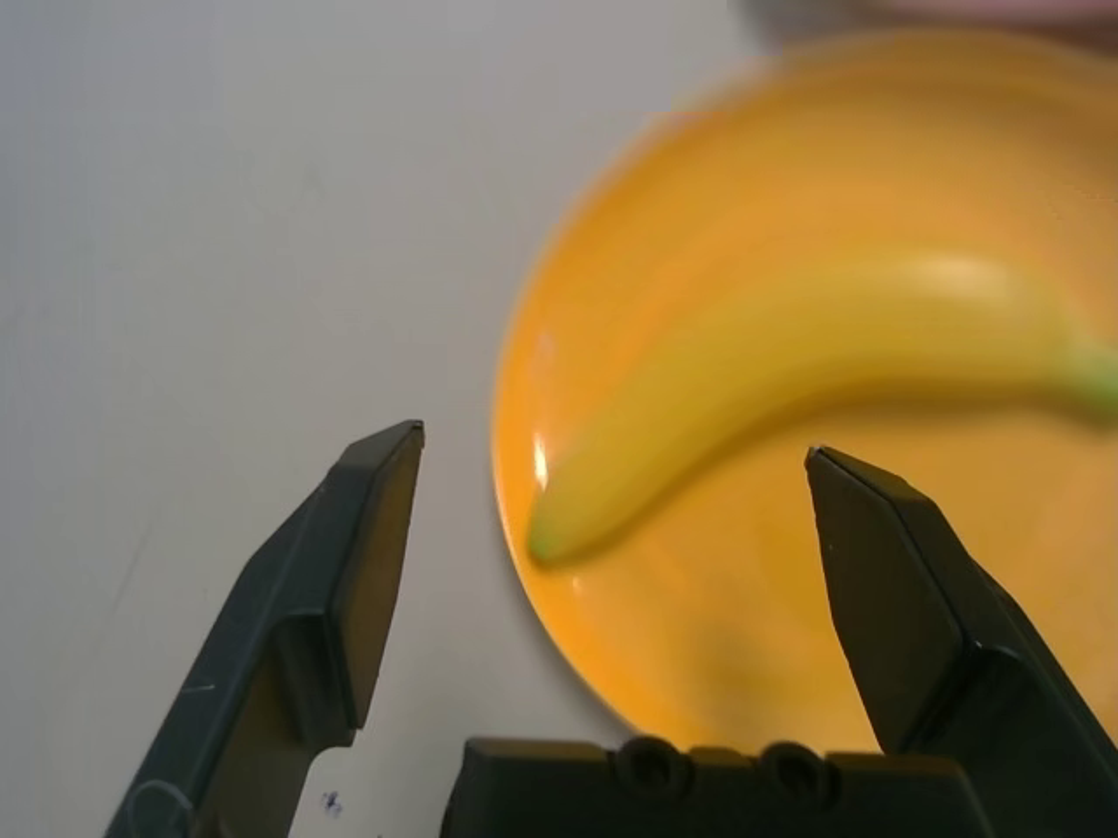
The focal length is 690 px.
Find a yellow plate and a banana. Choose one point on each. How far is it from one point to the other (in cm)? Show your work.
Yellow plate: pixel (968, 140), depth ≈ 17.5 cm
Banana: pixel (898, 327), depth ≈ 17.5 cm
Difference across the image ≈ 5.2 cm
Depth difference = 17.5 - 17.5 = 0.0 cm
Distance = √(difference across the image² + depth difference²) = √(5.2² + 0.0²) = 5.2 cm
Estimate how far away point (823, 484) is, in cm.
11.8
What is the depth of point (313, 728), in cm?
8.7
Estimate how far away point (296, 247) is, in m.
0.31
